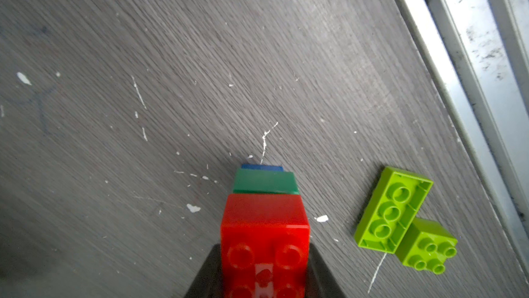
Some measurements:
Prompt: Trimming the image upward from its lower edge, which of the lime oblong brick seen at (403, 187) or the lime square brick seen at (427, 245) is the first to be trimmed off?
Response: the lime square brick

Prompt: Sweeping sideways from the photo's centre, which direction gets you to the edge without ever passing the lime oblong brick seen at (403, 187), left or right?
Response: left

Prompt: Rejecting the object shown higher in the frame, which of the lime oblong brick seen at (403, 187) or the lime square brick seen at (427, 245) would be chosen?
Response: the lime square brick

